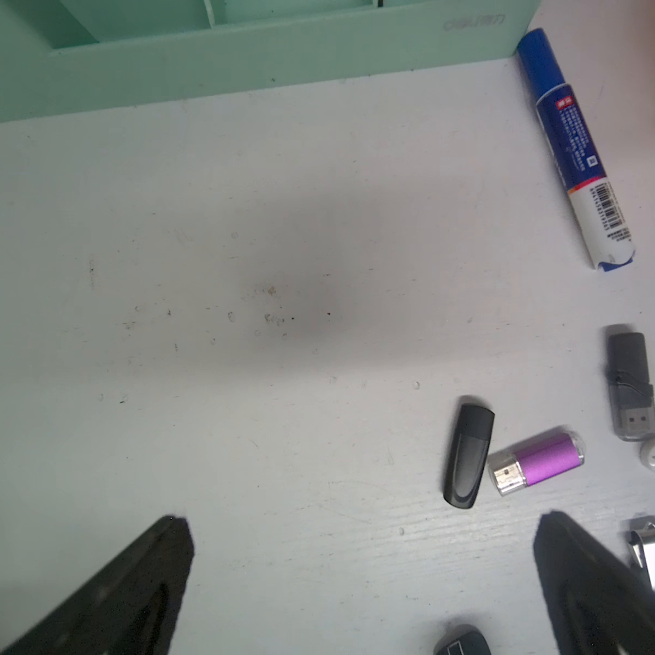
Estimate how far the purple drive at (542, 460) sits to the left or right of the gripper tips. Measure in cm. Just the number. Positive means right. 9.5
How far is the black flash drive at (468, 456) laterally from where the fingertips are? Measure in cm. Just the number. Positive means right. 5.5
Estimate the distance between the camera and the black flash drive at (468, 456). Measure in cm. Just the number. 19.8
how far ahead of the gripper tips is the purple drive at (542, 460) along its axis
Measure in cm. Just the number. 8.3
